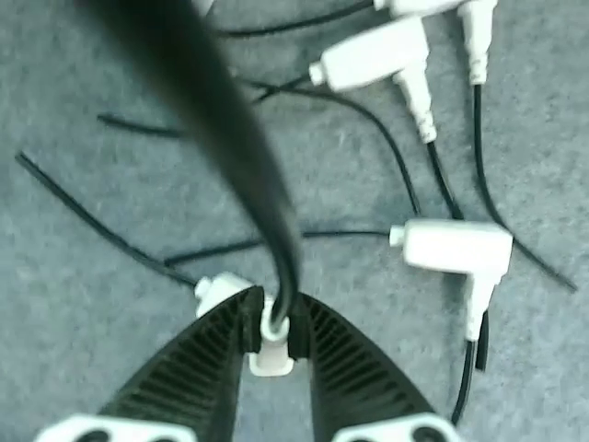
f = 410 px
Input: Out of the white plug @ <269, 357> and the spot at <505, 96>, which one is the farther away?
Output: the spot at <505, 96>
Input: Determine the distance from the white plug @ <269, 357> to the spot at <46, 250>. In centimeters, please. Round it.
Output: about 20cm
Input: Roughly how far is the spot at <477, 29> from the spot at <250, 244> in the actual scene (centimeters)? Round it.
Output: about 16cm
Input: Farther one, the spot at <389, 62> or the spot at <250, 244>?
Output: the spot at <250, 244>
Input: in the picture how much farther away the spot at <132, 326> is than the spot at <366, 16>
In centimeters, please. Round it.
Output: about 4cm
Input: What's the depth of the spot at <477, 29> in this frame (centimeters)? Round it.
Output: about 19cm
